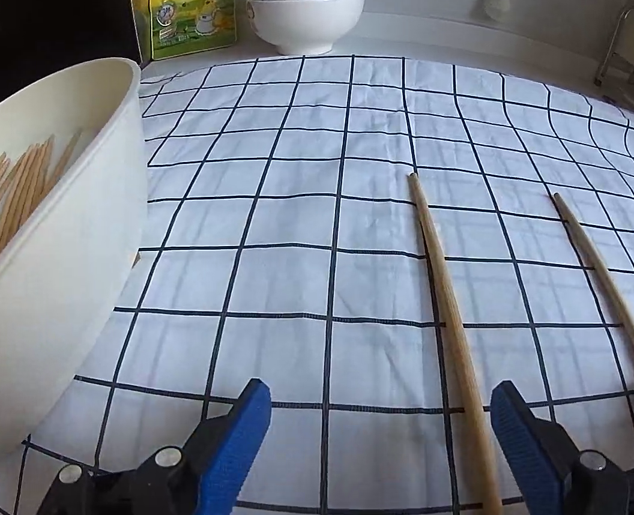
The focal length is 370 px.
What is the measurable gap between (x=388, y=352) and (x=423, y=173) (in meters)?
0.13

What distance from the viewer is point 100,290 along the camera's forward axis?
0.453 feet

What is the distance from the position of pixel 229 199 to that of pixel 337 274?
3.34 inches

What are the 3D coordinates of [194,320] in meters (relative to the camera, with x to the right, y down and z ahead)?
(-0.056, 0.027, 0.158)

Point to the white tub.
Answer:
(52, 308)

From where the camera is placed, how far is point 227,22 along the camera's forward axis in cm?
41.6

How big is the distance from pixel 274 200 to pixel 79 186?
0.381ft

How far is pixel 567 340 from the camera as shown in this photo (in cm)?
14.1

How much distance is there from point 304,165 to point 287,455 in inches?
6.69

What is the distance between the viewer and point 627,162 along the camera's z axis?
0.25 meters

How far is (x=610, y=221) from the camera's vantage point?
0.20 meters

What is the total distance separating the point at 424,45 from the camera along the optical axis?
0.43m

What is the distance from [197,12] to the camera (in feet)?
1.32

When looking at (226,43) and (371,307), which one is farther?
(226,43)

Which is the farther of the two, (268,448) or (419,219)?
(419,219)

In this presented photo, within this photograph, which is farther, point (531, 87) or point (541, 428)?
point (531, 87)

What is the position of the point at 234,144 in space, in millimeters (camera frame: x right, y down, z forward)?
(-61, -81, 252)

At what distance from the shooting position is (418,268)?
17.2 centimetres
